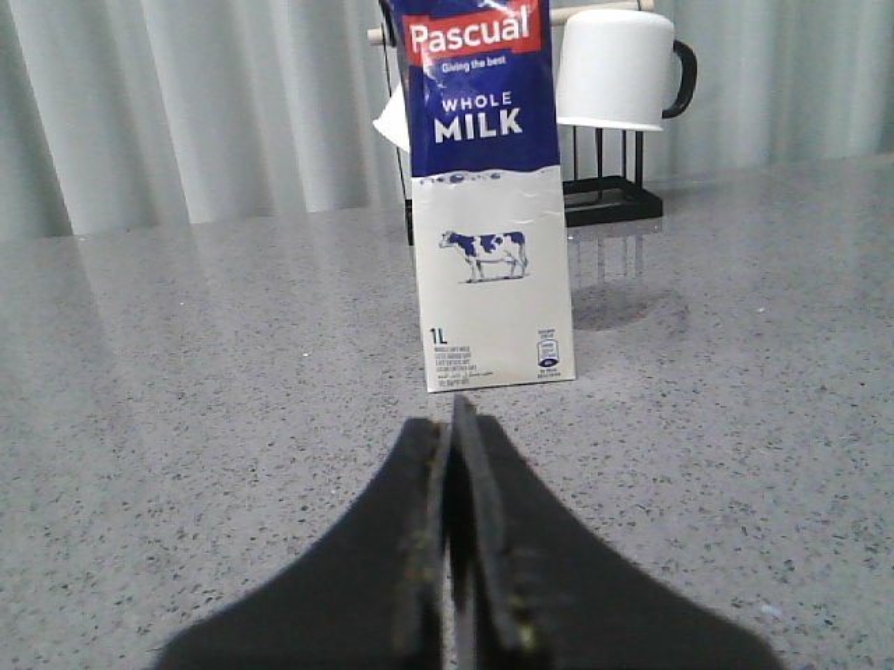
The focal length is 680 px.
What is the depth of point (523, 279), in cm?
31.7
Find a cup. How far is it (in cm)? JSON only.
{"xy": [616, 49], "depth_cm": 52.4}
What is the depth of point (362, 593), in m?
0.065
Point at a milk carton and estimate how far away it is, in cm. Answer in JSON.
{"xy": [477, 56], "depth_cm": 27.9}
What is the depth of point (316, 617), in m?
0.061
